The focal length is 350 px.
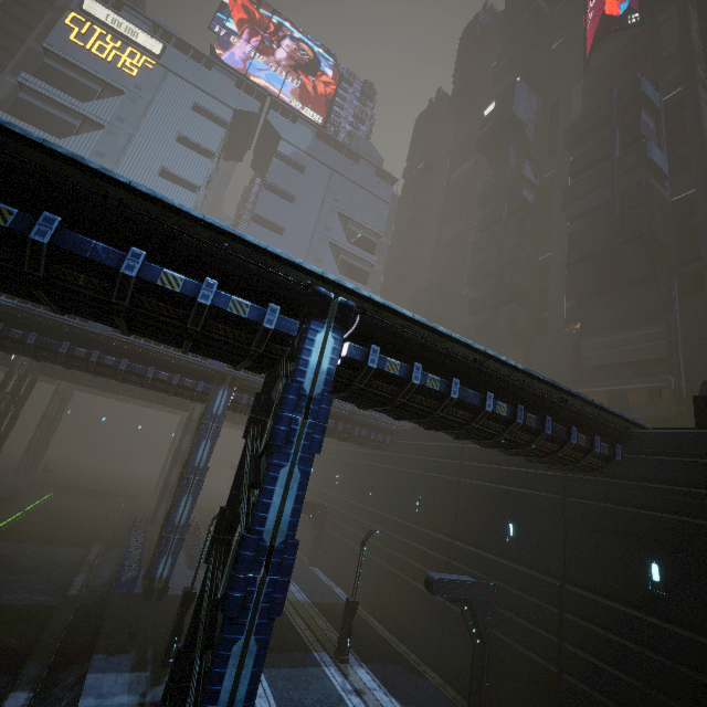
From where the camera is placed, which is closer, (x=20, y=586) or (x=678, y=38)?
(x=20, y=586)

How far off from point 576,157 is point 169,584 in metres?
49.4

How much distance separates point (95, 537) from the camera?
92.8 ft

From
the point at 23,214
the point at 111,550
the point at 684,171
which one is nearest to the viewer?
the point at 23,214

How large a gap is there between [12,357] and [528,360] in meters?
45.7

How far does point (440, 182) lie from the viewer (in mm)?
67500

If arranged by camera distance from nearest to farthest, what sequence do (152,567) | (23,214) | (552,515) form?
(23,214) < (552,515) < (152,567)

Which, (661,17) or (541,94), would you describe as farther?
(541,94)

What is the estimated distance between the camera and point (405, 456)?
80.2 feet

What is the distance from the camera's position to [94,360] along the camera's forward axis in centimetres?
1828

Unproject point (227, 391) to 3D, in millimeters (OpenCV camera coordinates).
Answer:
(-7576, 2283, 21172)

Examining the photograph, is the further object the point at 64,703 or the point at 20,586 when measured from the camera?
the point at 20,586

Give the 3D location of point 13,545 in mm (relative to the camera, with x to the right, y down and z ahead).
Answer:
(-22447, 12665, 23359)

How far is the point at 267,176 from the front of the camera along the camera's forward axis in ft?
175

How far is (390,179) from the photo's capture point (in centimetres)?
6494

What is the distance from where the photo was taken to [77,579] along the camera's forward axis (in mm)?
19078

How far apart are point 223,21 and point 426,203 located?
43.2m

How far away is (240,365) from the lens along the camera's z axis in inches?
341

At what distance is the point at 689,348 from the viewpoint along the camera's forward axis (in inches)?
985

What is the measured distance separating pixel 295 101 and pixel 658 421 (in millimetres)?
64897

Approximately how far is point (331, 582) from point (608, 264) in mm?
33673

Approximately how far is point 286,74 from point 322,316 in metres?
68.1

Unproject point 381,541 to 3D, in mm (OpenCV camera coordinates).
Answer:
(1886, 12613, 23672)
